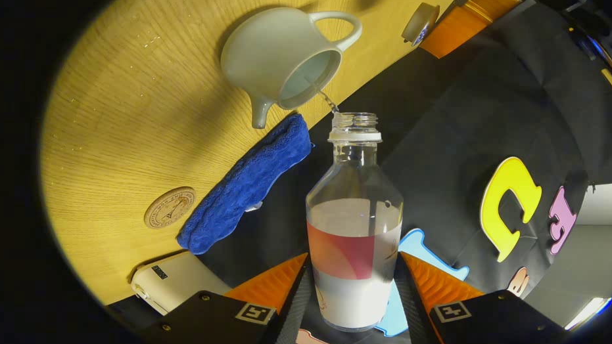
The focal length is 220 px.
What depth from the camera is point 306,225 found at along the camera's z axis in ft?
1.524

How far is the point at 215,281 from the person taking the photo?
14.93 inches

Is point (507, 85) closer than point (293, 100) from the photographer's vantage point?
No

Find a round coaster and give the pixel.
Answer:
[169,207]

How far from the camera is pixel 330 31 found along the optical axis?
185mm

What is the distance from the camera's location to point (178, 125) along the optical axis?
156mm

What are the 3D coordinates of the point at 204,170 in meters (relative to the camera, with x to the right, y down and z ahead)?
(-0.137, -0.001, 0.256)

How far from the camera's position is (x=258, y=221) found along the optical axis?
48.1cm

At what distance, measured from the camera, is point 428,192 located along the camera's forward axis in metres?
0.435

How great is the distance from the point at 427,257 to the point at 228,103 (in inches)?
21.26

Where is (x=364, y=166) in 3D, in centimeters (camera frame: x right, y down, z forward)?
(3.1, -0.3, 10.6)

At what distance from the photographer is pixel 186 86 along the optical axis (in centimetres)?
12.8

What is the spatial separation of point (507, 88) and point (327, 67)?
633mm

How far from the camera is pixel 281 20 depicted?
0.336 ft

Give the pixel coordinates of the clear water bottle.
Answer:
[354, 232]

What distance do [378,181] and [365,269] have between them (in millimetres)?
56

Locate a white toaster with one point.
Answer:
[177,280]

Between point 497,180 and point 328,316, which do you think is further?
point 497,180

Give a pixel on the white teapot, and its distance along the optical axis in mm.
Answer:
[285,58], 104 mm

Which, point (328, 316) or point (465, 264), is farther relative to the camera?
point (465, 264)

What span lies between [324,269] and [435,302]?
0.066m
